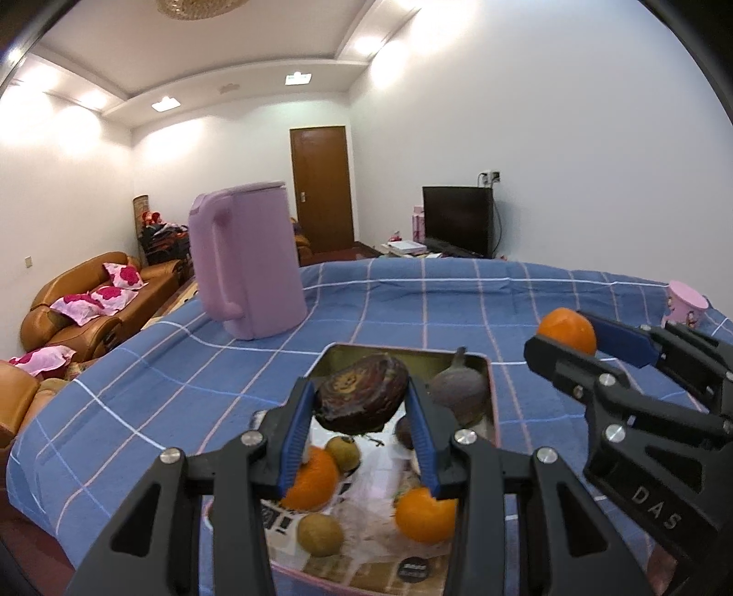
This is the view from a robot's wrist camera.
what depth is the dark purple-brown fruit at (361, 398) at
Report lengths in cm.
The dark purple-brown fruit at (361, 398) lies at roughly 10.0 centimeters from the camera.

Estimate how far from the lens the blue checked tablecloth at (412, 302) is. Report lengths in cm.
In camera coordinates, the blue checked tablecloth at (412, 302) has a depth of 42.3 centimeters.

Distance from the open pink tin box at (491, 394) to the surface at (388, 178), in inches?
A straight line from the surface at (388, 178) to the open pink tin box at (491, 394) would be 126.9 inches long.

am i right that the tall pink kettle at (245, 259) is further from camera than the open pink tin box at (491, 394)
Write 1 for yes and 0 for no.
1

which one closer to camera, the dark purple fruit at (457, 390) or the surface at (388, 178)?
Between the surface at (388, 178) and the dark purple fruit at (457, 390), the nearer to the camera turns out to be the dark purple fruit at (457, 390).

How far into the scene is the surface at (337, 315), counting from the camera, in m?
The range from the camera to the surface at (337, 315) is 0.428 meters.

